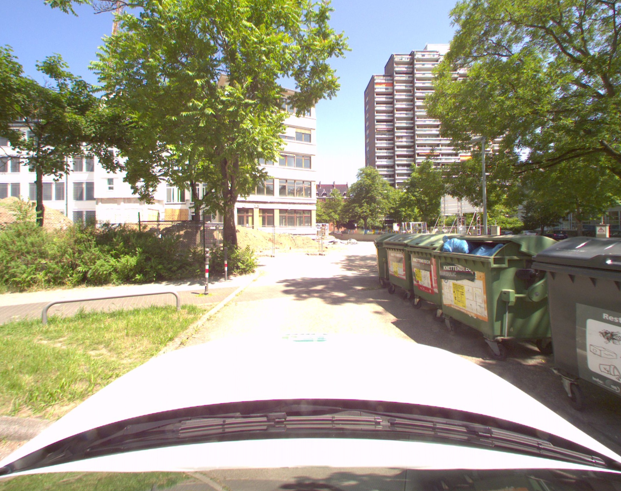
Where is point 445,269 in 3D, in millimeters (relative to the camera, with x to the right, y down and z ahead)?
(1939, 327, 4200)

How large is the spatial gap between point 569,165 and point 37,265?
21725mm

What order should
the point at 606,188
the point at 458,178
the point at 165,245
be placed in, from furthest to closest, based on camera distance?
the point at 606,188 → the point at 458,178 → the point at 165,245

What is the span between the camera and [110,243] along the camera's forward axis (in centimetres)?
858

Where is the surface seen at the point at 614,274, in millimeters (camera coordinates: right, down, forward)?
(2209, 200, 2174)

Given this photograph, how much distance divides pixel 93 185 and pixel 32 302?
132ft

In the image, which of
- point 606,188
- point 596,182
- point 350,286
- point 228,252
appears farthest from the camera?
point 606,188

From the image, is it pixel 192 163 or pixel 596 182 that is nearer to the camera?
pixel 192 163

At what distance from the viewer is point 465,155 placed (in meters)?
15.2

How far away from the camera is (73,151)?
8.42 m

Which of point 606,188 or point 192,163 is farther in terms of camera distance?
point 606,188

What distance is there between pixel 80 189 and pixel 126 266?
43643 mm

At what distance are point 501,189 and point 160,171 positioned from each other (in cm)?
1660

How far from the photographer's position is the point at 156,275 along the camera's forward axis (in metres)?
8.64

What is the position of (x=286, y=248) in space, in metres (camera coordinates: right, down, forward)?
(-2.20, 0.21, 25.46)

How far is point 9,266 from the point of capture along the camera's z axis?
23.6 ft

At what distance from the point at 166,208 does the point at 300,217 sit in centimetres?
2015

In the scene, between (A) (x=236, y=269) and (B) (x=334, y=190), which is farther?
(B) (x=334, y=190)

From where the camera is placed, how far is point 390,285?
725cm

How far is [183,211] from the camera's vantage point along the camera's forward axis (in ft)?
133

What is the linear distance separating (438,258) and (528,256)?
5.26 feet

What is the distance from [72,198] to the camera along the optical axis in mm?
40404

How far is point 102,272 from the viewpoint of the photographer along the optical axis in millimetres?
7912
